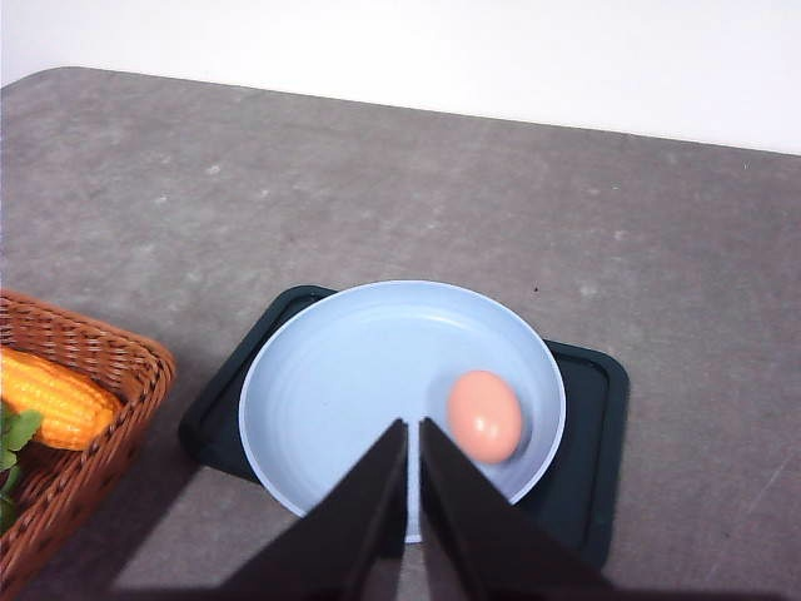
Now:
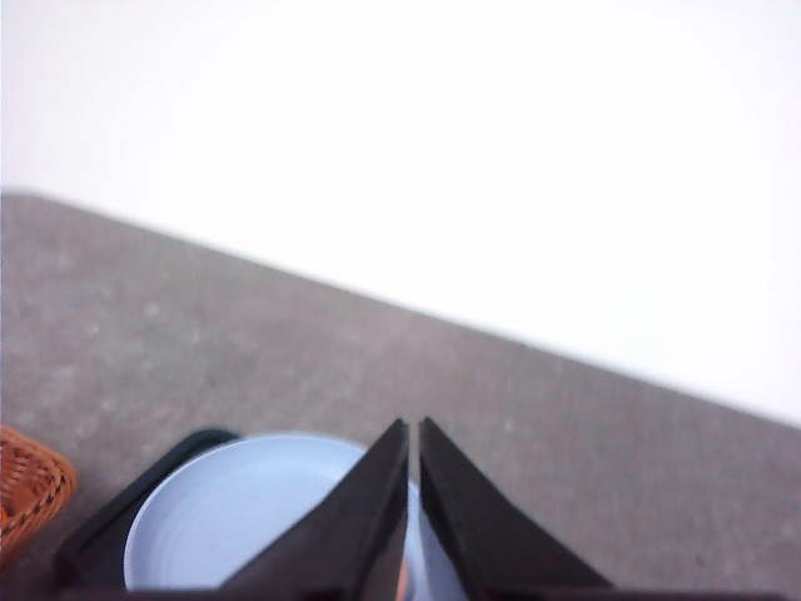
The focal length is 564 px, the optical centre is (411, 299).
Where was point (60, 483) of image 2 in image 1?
[158, 369]
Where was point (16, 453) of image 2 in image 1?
[111, 345]
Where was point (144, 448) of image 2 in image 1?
[238, 315]
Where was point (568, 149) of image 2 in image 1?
out of view
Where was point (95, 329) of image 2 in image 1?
[164, 200]
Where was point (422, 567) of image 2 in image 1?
[541, 401]
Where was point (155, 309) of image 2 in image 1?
[217, 168]
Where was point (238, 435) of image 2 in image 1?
[328, 287]
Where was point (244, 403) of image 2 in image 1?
[327, 254]
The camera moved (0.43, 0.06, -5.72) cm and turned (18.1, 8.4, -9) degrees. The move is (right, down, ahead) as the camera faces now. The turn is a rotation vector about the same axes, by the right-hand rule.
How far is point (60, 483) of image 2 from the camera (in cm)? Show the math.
Same point in image 1: (158, 369)
Lens distortion: small
Corrected for the turn = (158, 369) rotated by (-18.1, -8.4, 9) degrees = (-3, 522)
Parallax in x = -3 − 60 = -63 px
Pixels from centre = -3 − 411 = -414 px
Depth = (focal length × move right − pixels from centre × move ahead) ÷ parallax = (564 × 0.43 − (-414) × (-5.72)) ÷ (-63) = (242.52 − 2368.08) ÷ (-63) = -2125.56 ÷ (-63) = 33.7 cm
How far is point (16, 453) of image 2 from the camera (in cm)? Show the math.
Same point in image 1: (111, 345)
Lens distortion: small
Corrected for the turn = (111, 345) rotated by (-18.1, -8.4, 9) degrees = (-52, 484)
Parallax in x = -52 − 16 = -68 px
Pixels from centre = -52 − 411 = -463 px
Depth = (focal length × move right − pixels from centre × move ahead) ÷ parallax = (564 × 0.43 − (-463) × (-5.72)) ÷ (-68) = (242.52 − 2648.36) ÷ (-68) = -2405.84 ÷ (-68) = 35.4 cm
